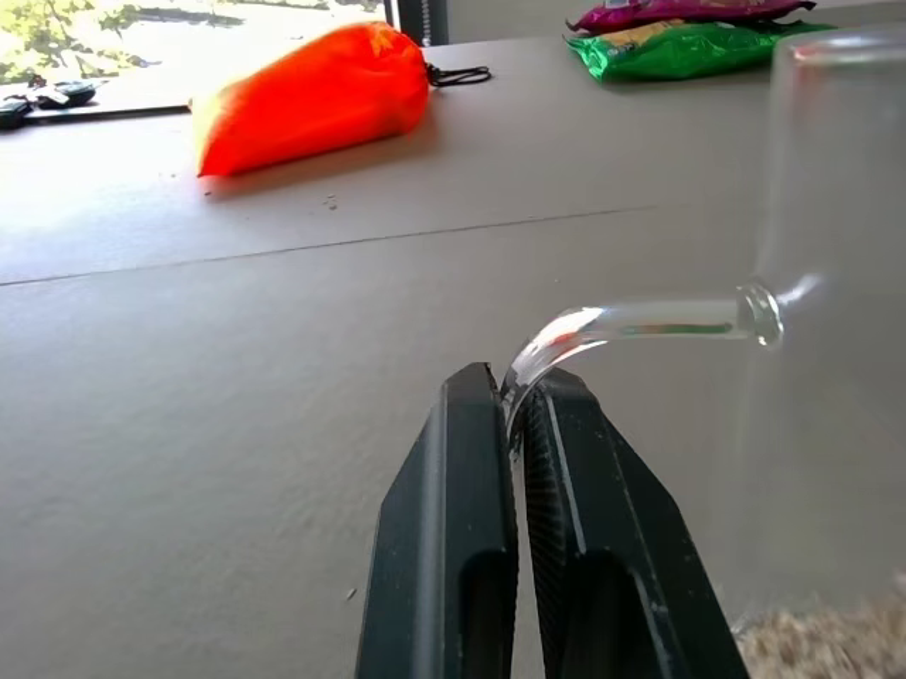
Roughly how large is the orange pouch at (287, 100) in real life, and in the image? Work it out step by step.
Actual size ≈ 15.7 cm
Endpoints: (193, 123), (425, 67)
Size in the image = √((425 - 193)² + (123 - 67)²) = 239 px
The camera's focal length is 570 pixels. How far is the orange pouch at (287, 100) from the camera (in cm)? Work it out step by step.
Distance = focal length × actual size / size in the image = 570 × 15.7 / 239 = 37.4 cm
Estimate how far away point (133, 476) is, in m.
0.175
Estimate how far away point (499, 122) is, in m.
0.406
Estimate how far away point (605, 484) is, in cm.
6.6
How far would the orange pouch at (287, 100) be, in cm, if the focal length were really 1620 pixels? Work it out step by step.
Distance = focal length × actual size / size in the image = 1620 × 15.7 / 239 = 106.4 cm
